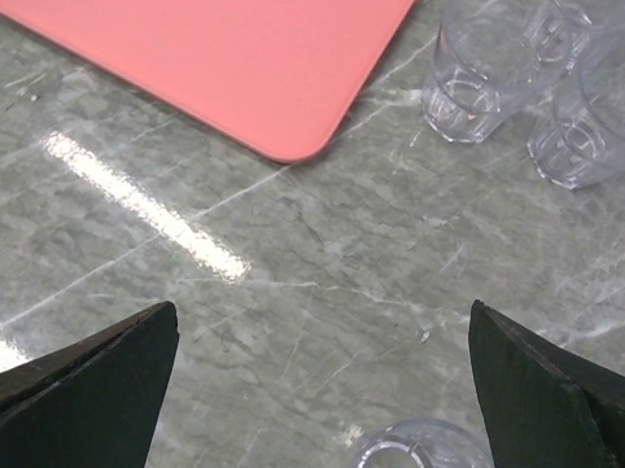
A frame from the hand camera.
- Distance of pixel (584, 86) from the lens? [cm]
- 41.0 centimeters
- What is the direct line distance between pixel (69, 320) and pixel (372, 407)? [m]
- 0.207 meters
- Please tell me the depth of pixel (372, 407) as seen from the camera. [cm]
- 33.0 centimeters
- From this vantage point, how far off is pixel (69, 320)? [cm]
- 33.8 centimeters
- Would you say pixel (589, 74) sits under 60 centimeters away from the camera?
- yes
